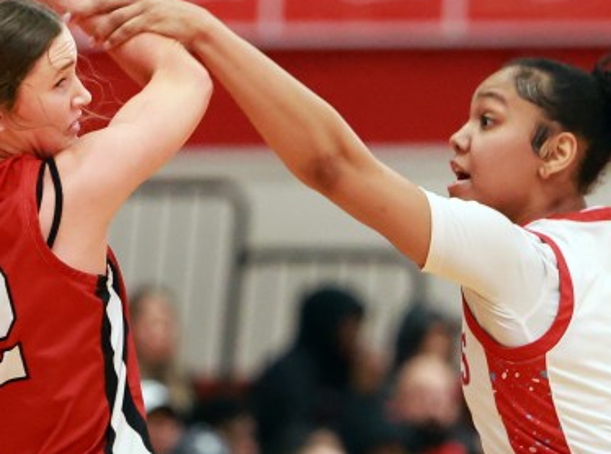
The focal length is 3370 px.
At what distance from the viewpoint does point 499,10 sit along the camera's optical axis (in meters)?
19.5

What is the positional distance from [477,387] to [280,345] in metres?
13.2

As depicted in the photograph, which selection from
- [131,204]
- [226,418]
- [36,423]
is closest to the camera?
[36,423]

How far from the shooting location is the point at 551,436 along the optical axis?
290 inches

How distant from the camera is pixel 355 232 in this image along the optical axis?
21.2 m

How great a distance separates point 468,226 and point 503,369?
1.40ft

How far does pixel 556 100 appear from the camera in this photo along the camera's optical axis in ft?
25.5

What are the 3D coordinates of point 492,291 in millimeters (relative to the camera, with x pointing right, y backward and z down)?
(400, -7207, 138)

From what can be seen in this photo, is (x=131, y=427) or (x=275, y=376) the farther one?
(x=275, y=376)

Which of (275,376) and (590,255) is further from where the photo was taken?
(275,376)

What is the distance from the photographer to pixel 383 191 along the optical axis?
7.13 m

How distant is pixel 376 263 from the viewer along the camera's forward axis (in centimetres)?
2072

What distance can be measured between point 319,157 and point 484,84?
840 millimetres

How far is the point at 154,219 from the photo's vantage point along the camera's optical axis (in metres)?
21.1

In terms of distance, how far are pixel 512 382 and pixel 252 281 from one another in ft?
44.3

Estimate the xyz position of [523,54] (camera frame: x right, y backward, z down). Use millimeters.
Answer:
(1280, -19795, -1011)

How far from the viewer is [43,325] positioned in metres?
6.86

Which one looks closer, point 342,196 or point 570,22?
point 342,196

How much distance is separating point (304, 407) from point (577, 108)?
34.9 ft

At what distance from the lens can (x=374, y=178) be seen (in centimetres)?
714

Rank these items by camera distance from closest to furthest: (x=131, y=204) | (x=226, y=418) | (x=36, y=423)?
1. (x=36, y=423)
2. (x=226, y=418)
3. (x=131, y=204)

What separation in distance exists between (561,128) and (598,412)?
0.73m

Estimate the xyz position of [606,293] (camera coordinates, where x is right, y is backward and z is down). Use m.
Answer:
(0.67, -7.48, 0.15)
